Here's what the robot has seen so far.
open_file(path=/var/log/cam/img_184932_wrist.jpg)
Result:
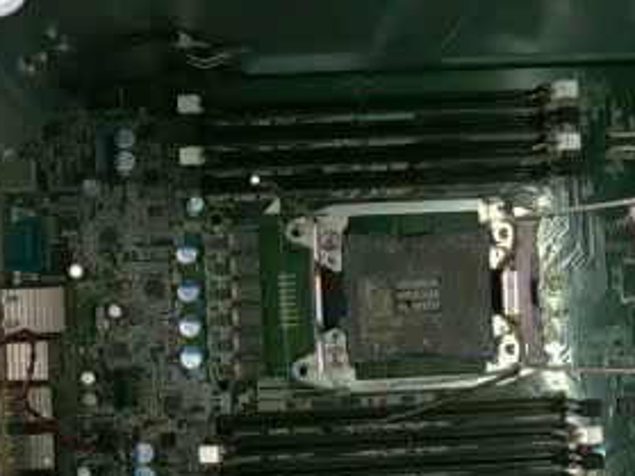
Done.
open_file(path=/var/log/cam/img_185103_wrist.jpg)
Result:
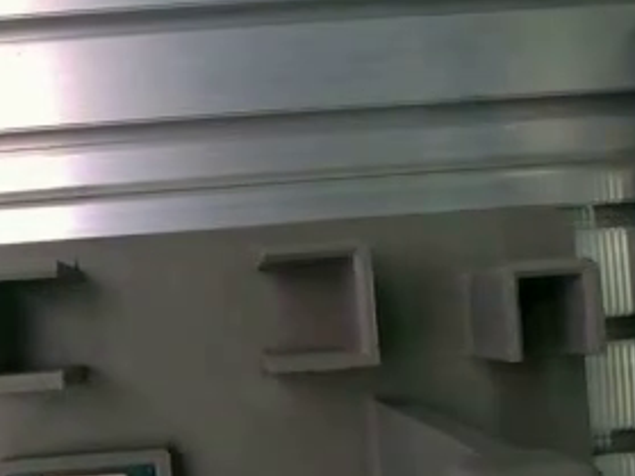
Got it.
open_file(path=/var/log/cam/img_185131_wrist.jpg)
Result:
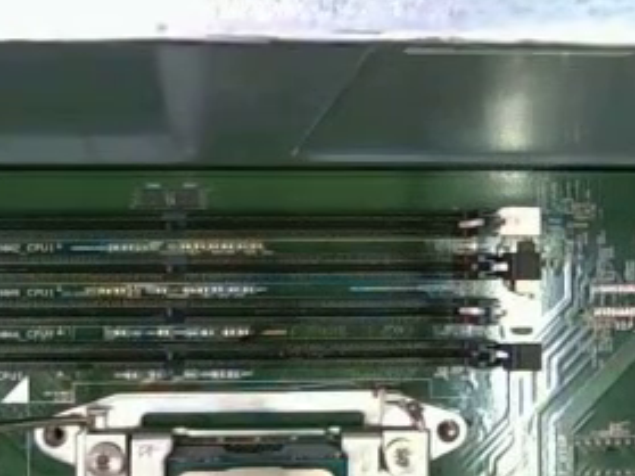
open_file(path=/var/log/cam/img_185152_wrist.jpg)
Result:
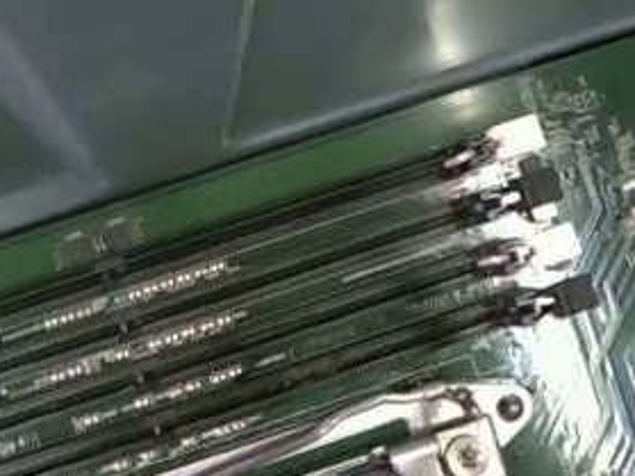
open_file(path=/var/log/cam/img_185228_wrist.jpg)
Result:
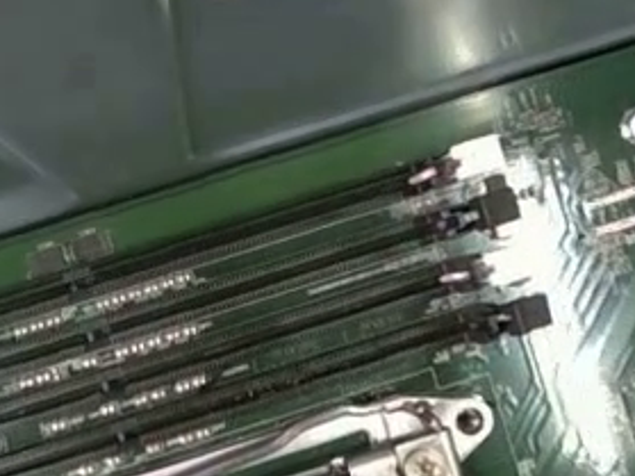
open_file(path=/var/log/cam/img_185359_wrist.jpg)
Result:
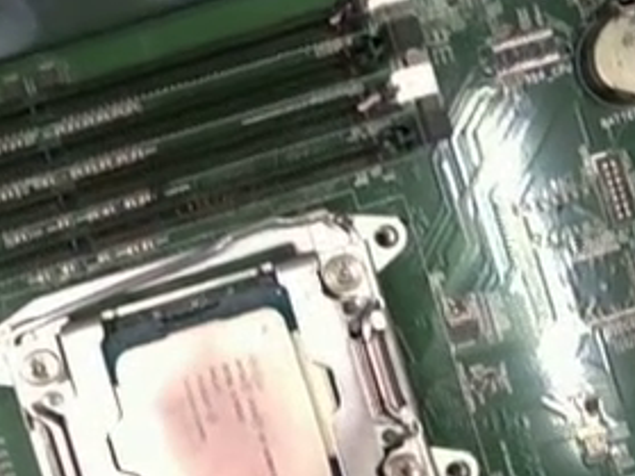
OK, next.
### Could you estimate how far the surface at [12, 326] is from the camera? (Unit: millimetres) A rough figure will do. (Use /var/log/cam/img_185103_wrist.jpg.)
About 296 millimetres.

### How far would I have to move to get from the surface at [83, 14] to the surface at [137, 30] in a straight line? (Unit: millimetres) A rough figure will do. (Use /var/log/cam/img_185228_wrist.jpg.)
About 9 millimetres, straight-line.

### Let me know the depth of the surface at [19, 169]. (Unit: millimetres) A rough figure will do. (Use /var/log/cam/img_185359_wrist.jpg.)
Around 198 millimetres.

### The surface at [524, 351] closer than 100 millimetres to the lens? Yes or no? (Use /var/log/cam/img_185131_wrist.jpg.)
No

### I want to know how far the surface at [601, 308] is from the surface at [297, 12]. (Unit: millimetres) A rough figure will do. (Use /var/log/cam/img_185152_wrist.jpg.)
They're about 114 millimetres apart.

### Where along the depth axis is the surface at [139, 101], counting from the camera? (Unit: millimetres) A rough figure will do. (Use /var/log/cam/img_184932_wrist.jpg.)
It's 363 millimetres away.

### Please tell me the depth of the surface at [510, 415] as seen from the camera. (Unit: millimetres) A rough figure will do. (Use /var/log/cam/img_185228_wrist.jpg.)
I'd estimate 187 millimetres.

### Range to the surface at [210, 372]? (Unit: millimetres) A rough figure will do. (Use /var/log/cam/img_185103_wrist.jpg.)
It's about 301 millimetres away.

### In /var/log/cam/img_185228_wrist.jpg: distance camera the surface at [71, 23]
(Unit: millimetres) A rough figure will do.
The depth is 78 millimetres.

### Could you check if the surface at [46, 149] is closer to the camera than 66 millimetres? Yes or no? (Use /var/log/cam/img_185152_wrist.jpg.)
No

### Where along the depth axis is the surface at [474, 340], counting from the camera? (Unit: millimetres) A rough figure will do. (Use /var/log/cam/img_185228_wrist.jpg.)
I'd say 182 millimetres.

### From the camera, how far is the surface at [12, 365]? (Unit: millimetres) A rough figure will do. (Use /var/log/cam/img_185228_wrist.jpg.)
The depth is 173 millimetres.

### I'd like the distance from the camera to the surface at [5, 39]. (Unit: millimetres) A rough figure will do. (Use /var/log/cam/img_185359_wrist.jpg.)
Depth: 196 millimetres.

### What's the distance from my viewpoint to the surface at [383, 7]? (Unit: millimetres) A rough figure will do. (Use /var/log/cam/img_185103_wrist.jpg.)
324 millimetres or so.

